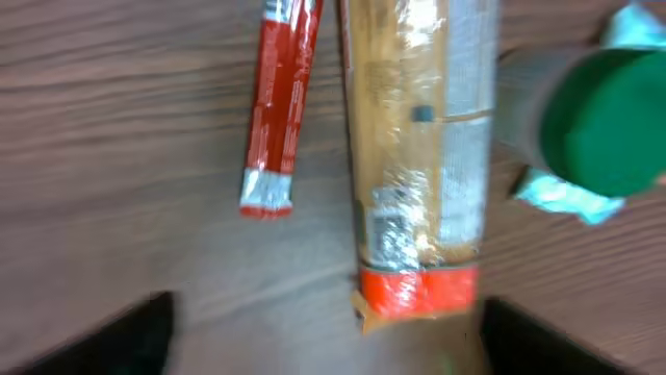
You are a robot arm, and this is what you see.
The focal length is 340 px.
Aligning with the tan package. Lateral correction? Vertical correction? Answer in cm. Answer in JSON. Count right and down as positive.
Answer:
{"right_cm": 5.1, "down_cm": -0.7}
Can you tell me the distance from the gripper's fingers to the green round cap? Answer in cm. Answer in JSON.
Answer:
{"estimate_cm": 14.2}
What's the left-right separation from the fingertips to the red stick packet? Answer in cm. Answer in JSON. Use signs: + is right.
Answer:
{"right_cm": -3.1}
